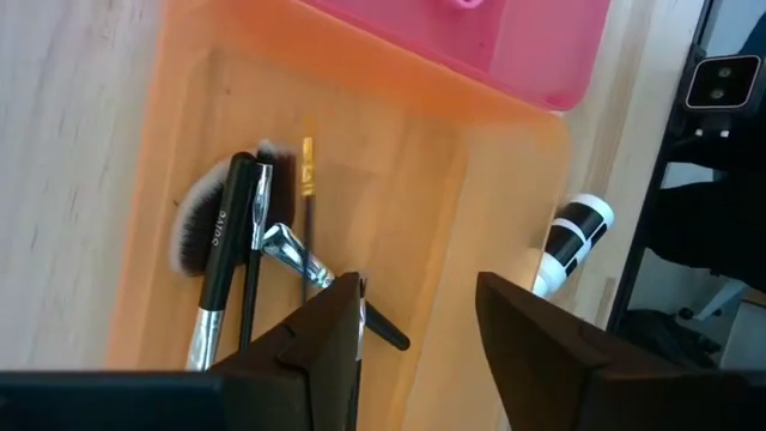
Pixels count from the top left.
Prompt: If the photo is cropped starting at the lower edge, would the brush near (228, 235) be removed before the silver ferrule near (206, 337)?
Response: No.

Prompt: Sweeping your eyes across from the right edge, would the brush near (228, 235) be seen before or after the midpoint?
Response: After.

